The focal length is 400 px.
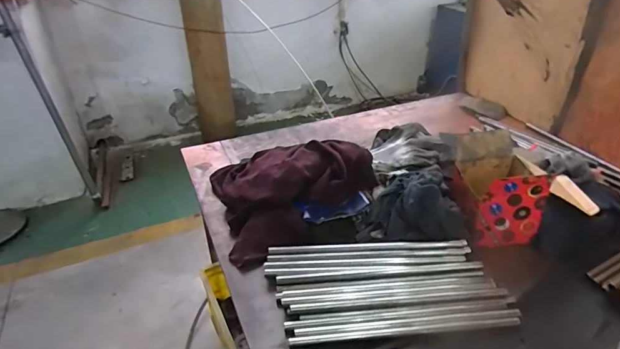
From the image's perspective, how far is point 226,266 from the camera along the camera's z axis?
0.729 m

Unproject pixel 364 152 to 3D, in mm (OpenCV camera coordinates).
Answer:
(118, -47, 844)

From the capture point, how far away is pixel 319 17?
8.086 ft

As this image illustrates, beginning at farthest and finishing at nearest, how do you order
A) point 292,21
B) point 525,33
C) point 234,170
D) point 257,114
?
1. point 257,114
2. point 292,21
3. point 525,33
4. point 234,170

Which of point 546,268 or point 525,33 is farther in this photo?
point 525,33

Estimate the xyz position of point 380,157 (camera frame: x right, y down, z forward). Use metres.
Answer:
(0.164, -0.040, 0.898)

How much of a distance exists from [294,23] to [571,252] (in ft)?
6.806

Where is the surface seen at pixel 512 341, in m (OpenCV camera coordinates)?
(0.302, 0.248, 0.585)

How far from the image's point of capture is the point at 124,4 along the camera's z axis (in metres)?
1.811

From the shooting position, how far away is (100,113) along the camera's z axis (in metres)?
2.169

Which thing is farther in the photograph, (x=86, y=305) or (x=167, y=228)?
(x=167, y=228)

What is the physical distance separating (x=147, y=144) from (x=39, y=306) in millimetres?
1036

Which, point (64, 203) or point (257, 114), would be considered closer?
point (64, 203)

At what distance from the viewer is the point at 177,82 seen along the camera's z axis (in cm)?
222.4

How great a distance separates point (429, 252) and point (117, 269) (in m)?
1.416

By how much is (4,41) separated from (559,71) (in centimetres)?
181.5

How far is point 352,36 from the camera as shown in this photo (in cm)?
270.6

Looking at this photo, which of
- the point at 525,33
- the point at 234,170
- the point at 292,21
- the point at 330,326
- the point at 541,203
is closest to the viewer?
the point at 330,326

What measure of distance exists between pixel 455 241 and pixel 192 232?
1.316 m

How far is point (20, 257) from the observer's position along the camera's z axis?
1754mm

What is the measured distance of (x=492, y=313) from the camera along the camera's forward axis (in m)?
0.619

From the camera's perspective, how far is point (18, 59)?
1.519 m

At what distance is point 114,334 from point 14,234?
0.744 meters
